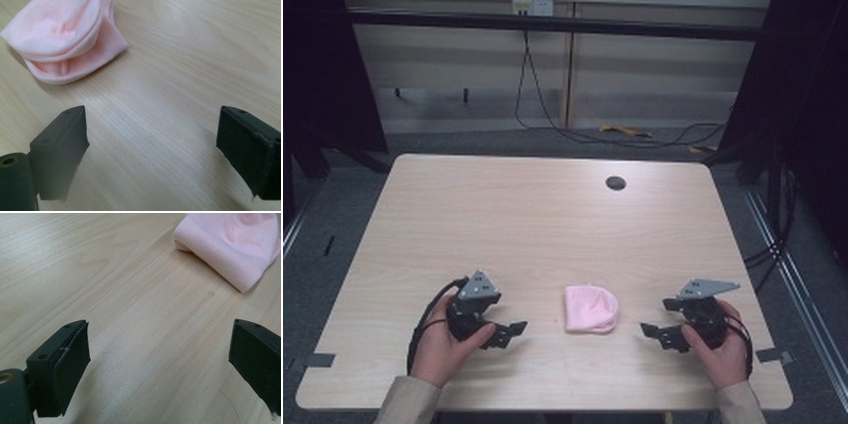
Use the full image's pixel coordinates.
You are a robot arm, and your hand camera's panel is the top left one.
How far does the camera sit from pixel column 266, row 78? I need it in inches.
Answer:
About 5.2 inches.
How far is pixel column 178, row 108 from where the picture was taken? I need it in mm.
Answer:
About 127 millimeters.
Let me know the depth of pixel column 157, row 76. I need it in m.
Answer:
About 0.141 meters.
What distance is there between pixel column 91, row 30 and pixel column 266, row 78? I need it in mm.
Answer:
About 123 millimeters.
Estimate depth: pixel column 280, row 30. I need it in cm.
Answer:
About 15.2 centimeters.
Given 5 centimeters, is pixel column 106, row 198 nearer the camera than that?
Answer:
Nope.
